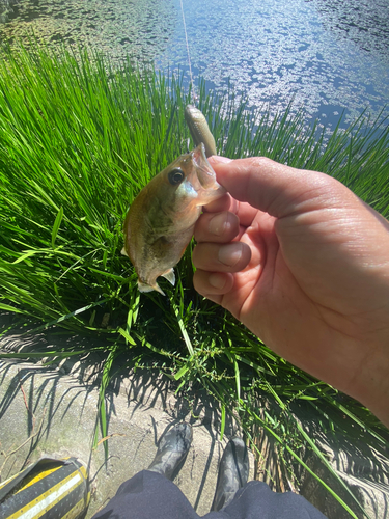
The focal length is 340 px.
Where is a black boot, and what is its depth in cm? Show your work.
Pixel: (231, 473)
Opposite edges: (220, 509), (241, 439)
Apparent size = sqrt((241 - 220)^2 + (509 - 439)^2) = 73 px
Physical size ≈ 22.0 cm
Depth = focal length * physical size / apparent size = 340 * 22.0 / 73 = 102.5 cm
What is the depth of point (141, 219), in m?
0.732
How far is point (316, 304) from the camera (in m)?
0.822
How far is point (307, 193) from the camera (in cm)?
73.7
